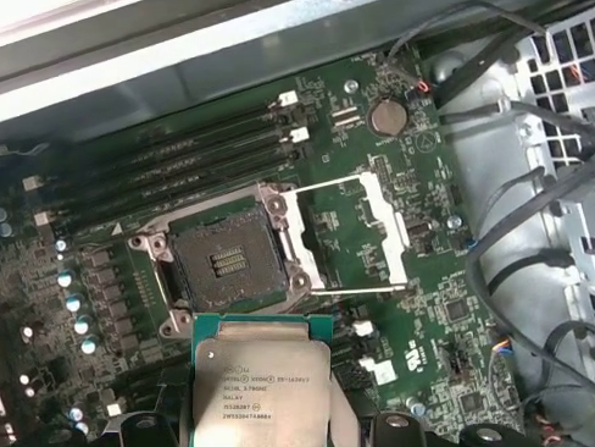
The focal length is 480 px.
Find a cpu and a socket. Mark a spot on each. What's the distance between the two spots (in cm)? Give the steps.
Cpu: pixel (261, 397), depth ≈ 14.7 cm
Socket: pixel (223, 259), depth ≈ 28.3 cm
Gap in the image plane ≈ 2.9 cm
Depth gap = 28.3 − 14.7 = 13.6 cm
Distance = √(gap in the image plane² + depth gap²) = √(2.9² + 13.6²) = 13.9 cm
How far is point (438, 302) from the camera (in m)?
0.29
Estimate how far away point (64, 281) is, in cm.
27.7
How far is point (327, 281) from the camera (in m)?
0.29
